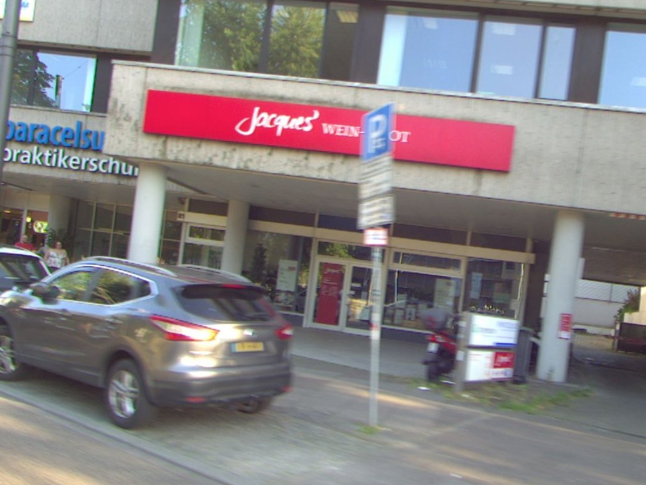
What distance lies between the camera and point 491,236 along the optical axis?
18350 mm

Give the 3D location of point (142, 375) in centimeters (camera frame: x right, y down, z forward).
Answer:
(-171, 124, 626)

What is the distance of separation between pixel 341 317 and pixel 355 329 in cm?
58

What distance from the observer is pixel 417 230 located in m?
19.0

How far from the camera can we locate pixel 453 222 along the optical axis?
16.9 m

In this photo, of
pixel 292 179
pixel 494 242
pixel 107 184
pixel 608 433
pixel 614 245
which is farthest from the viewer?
pixel 107 184

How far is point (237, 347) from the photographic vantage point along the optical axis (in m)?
6.44

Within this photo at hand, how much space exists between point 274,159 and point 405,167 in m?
2.79

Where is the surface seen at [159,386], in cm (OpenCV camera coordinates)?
(-152, 131, 609)

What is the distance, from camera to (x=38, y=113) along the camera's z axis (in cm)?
2117

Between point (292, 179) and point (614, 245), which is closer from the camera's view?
point (292, 179)

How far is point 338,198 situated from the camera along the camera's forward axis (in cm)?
1573

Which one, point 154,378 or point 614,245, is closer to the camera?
point 154,378

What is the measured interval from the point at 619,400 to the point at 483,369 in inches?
133

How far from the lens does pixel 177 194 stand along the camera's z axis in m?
20.4

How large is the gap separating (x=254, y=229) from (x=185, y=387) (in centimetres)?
1435

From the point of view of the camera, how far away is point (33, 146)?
21.1 meters

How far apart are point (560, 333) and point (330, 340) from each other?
20.3 feet

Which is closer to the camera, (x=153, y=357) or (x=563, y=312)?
(x=153, y=357)

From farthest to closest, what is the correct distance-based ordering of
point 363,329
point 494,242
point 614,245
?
point 363,329, point 494,242, point 614,245

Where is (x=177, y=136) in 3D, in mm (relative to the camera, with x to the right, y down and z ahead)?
(-3021, -2134, 14342)

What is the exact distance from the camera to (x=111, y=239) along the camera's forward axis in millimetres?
27051

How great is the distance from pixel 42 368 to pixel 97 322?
1206 mm
